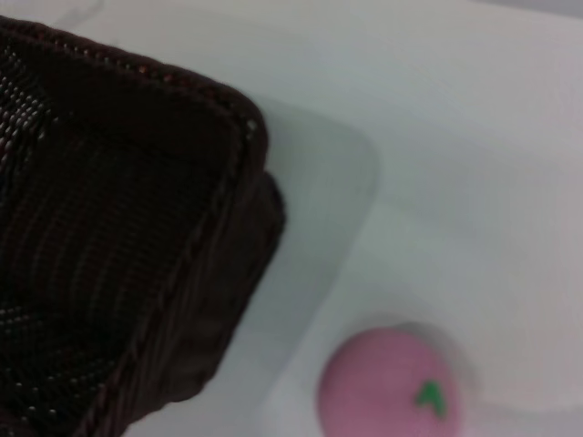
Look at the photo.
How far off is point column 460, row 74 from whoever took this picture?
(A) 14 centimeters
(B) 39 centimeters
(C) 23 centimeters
(B) 39 centimeters
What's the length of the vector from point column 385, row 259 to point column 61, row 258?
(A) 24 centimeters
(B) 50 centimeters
(A) 24 centimeters
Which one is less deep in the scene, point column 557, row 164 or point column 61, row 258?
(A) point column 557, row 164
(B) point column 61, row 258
(A) point column 557, row 164
